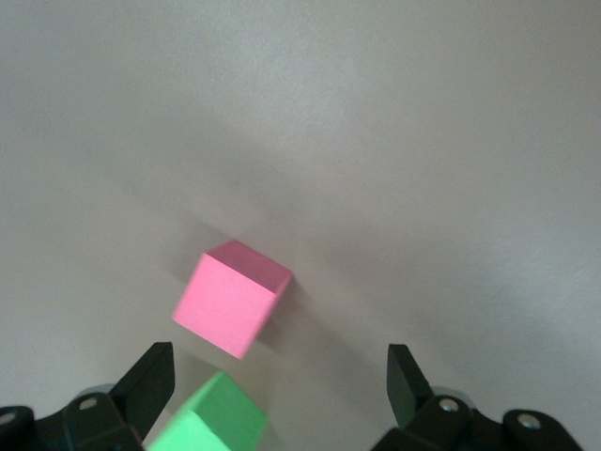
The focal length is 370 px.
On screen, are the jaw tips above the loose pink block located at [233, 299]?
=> No.
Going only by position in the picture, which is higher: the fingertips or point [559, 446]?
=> The fingertips are higher in the picture.
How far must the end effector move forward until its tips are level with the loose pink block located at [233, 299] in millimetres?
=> 97 millimetres or so.
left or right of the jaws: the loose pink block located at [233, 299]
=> My answer: left.
